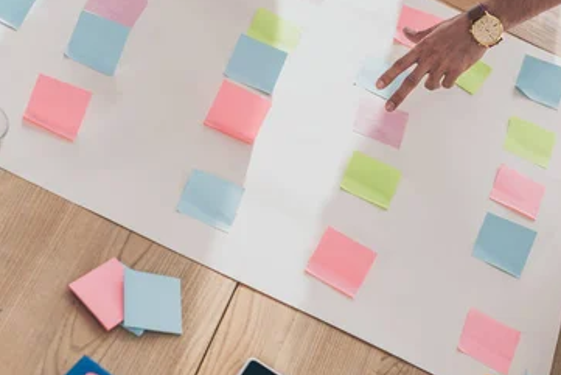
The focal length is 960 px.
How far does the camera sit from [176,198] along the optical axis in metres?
1.32

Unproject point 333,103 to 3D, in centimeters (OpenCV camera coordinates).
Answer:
(8, -13, 151)

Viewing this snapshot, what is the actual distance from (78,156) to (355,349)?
18.0 inches

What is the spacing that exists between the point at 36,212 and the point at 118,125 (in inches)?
7.3

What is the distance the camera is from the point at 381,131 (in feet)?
4.95

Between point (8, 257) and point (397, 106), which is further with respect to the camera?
point (397, 106)

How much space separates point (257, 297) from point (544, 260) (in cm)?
48

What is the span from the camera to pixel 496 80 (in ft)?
5.44

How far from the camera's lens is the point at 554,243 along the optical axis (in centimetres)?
151

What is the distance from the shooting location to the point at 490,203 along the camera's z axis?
1.50 m

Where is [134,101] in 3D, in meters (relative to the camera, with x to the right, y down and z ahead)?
(-0.21, -0.12, 1.38)

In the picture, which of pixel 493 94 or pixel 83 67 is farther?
pixel 493 94

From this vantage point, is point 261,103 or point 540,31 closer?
point 261,103

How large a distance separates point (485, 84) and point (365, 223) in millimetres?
399

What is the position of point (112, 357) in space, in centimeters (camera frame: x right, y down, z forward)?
(-21, 21, 118)

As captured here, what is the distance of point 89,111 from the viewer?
135 cm

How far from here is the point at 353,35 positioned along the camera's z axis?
1.60 m

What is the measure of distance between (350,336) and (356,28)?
0.56 metres

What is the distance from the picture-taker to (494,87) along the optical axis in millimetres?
1646

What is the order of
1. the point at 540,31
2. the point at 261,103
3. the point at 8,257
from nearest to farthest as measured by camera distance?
the point at 8,257, the point at 261,103, the point at 540,31

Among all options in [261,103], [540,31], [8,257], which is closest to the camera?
[8,257]

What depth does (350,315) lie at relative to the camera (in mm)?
1314

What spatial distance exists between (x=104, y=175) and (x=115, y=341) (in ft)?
0.79
